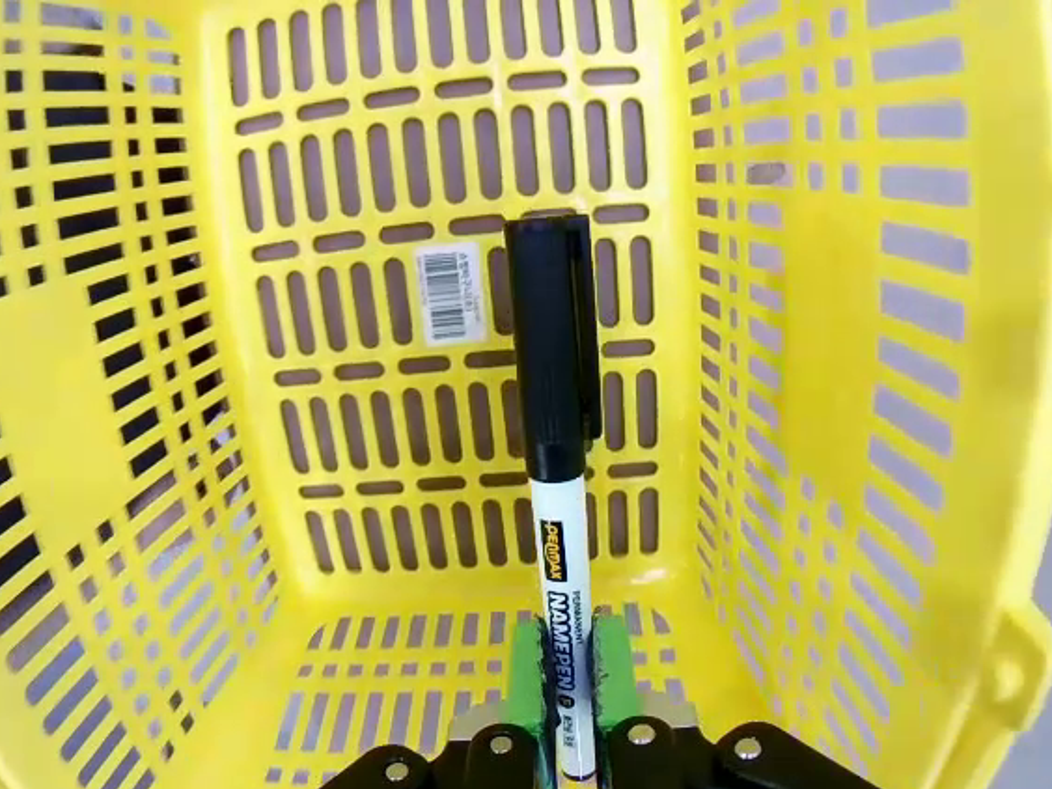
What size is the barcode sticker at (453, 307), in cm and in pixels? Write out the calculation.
True size ~ 3.9 cm
Opposite edges: (446, 245), (457, 343)
Size in pixels = sqrt((457 - 446)**2 + (343 - 245)**2) = 99 px
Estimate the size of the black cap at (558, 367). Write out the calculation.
True size ~ 4.6 cm
Opposite edges: (546, 219), (568, 479)
Size in pixels = sqrt((568 - 546)**2 + (479 - 219)**2) = 261 px
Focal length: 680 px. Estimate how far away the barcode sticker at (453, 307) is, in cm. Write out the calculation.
Distance from the camera = focal length * true size / size in pixels = 680 * 3.9 / 99 = 26.8 cm
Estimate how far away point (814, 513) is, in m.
0.17
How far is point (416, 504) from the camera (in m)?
0.30
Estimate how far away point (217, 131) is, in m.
0.23
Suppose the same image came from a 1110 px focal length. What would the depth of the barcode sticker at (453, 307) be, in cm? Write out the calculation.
Distance from the camera = focal length * true size / size in pixels = 1110 * 3.9 / 99 = 43.7 cm
